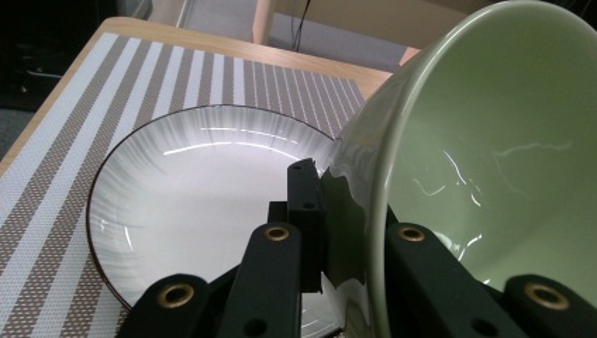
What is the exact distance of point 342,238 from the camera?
0.076m

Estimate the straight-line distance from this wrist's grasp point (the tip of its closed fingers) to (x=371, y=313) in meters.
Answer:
0.054

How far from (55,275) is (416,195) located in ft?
0.633

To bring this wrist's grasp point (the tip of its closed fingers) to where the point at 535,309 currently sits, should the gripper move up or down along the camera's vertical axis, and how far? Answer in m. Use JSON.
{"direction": "down", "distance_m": 0.017}

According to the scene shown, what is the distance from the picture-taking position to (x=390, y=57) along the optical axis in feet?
7.626

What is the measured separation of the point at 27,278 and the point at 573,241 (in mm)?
270

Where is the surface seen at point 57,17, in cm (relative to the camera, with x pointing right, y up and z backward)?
(-88.6, 55.7, -111.3)

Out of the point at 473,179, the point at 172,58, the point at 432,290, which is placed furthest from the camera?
the point at 172,58

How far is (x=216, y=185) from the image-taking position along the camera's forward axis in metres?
0.218

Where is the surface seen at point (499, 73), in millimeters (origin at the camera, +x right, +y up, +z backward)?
(83, 40, -126)

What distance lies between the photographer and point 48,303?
0.147m

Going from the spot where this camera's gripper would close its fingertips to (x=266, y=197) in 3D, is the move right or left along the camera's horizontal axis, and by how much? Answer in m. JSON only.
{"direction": "left", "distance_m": 0.033}

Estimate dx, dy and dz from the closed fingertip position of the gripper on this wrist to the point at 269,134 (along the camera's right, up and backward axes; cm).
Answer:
(-3.4, 3.6, -14.1)

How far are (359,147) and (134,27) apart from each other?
1.232 ft

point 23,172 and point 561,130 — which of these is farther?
point 23,172

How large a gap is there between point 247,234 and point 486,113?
0.153m

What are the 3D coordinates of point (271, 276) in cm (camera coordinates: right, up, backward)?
(-0.5, -2.1, -5.9)

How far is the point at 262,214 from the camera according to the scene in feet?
0.697

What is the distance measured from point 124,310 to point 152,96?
0.188 m

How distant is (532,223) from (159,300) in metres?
0.184

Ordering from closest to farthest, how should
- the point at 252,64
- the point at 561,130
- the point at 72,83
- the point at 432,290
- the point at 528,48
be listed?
1. the point at 432,290
2. the point at 528,48
3. the point at 561,130
4. the point at 72,83
5. the point at 252,64

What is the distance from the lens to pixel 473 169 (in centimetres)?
16.6

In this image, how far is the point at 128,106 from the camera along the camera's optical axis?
0.846ft

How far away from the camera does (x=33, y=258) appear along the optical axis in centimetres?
15.9

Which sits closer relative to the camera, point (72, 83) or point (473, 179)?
point (473, 179)

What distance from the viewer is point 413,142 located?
6.23 inches

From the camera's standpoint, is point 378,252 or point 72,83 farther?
point 72,83
